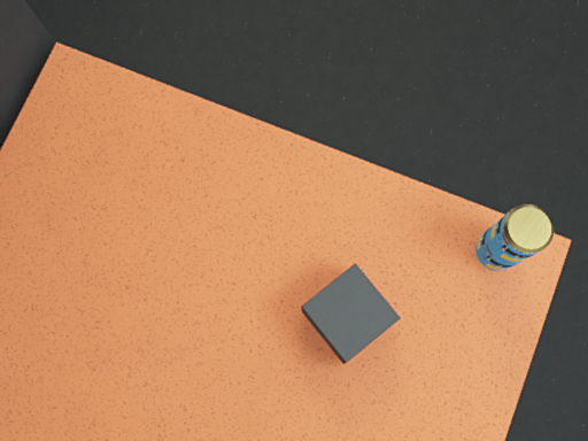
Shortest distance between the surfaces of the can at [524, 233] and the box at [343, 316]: 13 cm
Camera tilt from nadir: 13 deg
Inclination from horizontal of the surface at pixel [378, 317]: 0 deg
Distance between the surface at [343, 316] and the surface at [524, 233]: 21 cm
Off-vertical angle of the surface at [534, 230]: 90 deg
